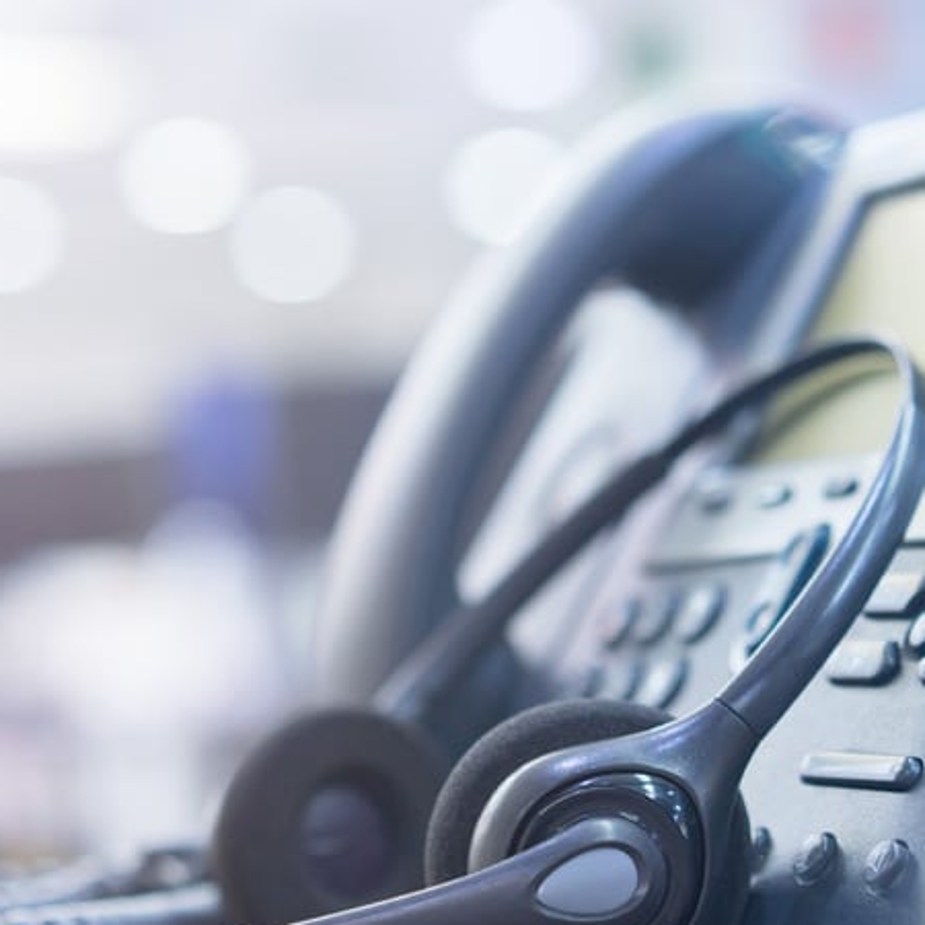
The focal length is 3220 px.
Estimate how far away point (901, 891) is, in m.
0.539
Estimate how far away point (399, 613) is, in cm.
78.5
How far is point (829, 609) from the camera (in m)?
0.564
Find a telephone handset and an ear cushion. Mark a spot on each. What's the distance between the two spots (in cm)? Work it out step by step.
Telephone handset: pixel (502, 338), depth ≈ 81.2 cm
Ear cushion: pixel (508, 759), depth ≈ 57.3 cm
Offset in the image plane ≈ 9.1 cm
Depth offset = 81.2 − 57.3 = 23.9 cm
Distance = √(offset in the image plane² + depth offset²) = √(9.1² + 23.9²) = 25.6 cm
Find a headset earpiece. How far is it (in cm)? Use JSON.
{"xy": [656, 841], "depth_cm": 53.5}
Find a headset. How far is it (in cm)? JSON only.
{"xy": [545, 815], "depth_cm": 54.2}
